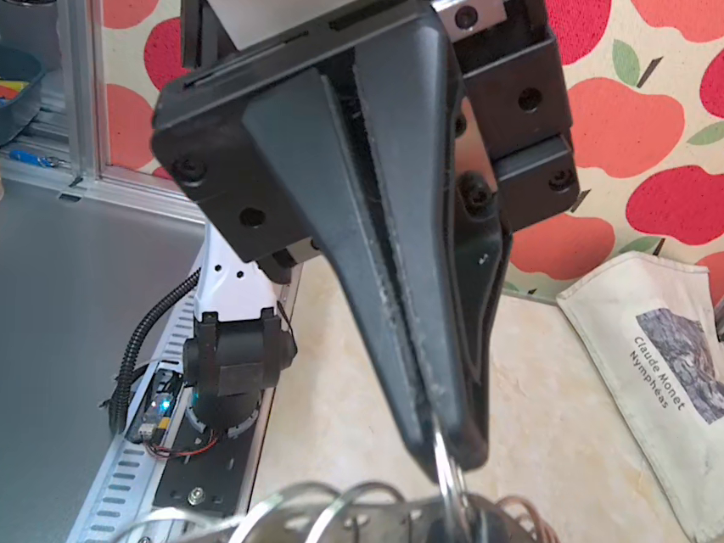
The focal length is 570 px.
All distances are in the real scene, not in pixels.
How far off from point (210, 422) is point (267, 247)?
1.478 feet

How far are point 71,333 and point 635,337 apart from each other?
67.8 cm

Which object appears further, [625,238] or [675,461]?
[625,238]

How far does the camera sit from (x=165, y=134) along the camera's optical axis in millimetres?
140

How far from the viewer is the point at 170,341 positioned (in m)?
0.675

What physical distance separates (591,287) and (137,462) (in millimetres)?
612

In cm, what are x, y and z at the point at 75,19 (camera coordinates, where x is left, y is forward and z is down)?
(31.7, 70.1, -27.3)

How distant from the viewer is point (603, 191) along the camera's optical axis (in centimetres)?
79.3

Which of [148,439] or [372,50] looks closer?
[372,50]

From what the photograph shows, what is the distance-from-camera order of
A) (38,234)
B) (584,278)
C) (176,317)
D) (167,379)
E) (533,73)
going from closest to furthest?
(533,73) < (167,379) < (176,317) < (38,234) < (584,278)

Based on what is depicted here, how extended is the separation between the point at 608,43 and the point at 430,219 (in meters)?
0.672

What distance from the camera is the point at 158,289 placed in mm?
729

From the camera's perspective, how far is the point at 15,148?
2.751 ft

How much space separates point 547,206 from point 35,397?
58.7cm

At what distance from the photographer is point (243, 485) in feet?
1.937

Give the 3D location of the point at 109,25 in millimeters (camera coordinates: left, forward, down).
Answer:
(290, 721, -276)

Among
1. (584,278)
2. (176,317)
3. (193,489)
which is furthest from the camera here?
(584,278)

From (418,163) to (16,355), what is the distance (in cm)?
63.6

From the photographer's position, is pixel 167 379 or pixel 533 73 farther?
pixel 167 379

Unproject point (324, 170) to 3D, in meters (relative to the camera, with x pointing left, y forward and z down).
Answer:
(0.006, 0.117, -0.020)

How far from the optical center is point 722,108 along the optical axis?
0.689 meters

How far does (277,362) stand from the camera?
0.550 metres

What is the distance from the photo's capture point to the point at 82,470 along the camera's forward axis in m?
0.576
